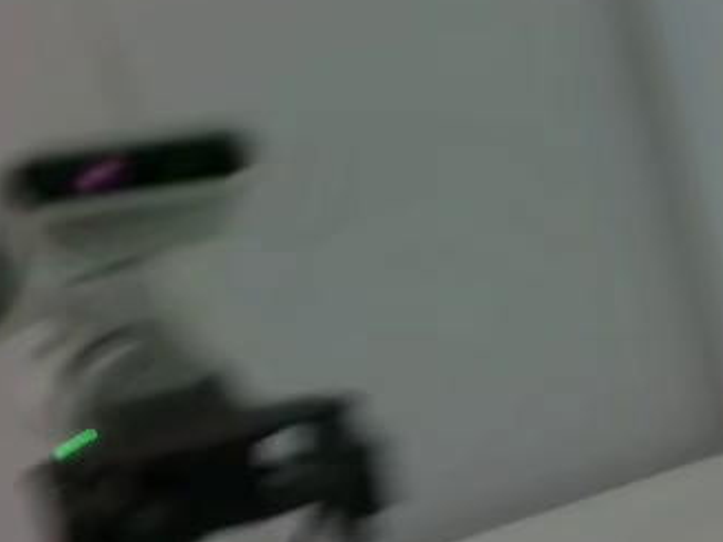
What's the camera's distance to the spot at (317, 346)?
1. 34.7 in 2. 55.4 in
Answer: 1.
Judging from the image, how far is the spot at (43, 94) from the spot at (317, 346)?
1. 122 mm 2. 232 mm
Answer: 2.
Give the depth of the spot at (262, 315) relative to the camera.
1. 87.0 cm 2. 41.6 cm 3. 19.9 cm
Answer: 1.
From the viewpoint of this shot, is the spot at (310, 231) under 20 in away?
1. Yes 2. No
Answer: 2.
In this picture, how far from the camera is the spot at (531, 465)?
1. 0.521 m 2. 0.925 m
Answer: 2.
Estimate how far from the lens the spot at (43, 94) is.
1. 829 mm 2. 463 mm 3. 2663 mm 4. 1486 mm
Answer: 1.
